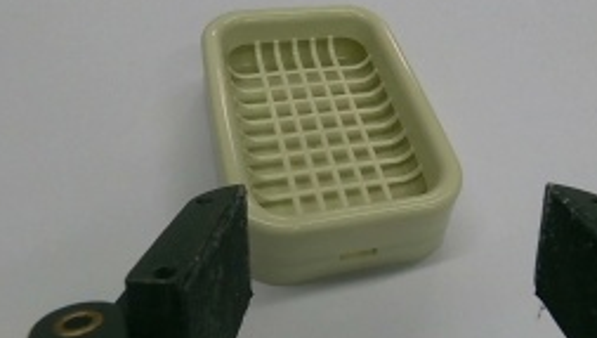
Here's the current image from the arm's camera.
Prompt: What's the camera's distance to the surface at column 185, row 173 (centimeters)?
Response: 21.8 centimeters

Prompt: For this image, determine the depth of the surface at column 29, row 284. I need it in centimeters.
Response: 18.4 centimeters

Prompt: Please compare the surface at column 109, row 322 and the surface at column 371, row 161 and say which is nearer to the camera.
Response: The surface at column 109, row 322

Prompt: Determine the distance from the surface at column 185, row 173 to the surface at column 64, row 291. I need it in centimeters.
Response: 6.4 centimeters

